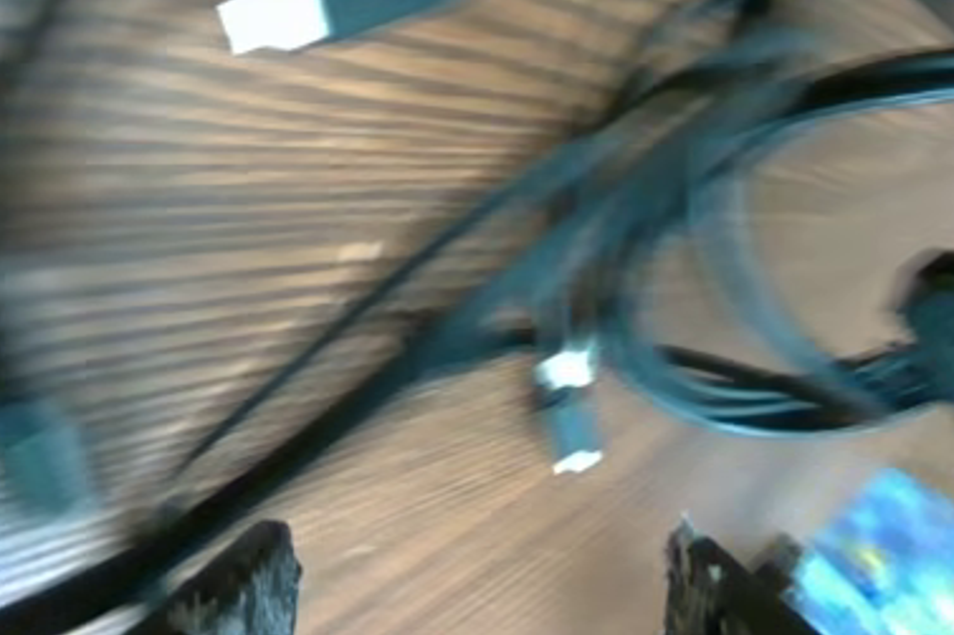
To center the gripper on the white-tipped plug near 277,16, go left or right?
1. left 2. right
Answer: 1. left
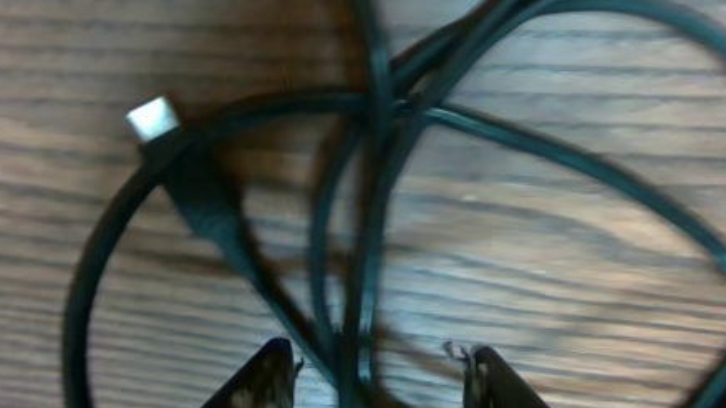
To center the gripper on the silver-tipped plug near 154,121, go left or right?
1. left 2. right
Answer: 1. left
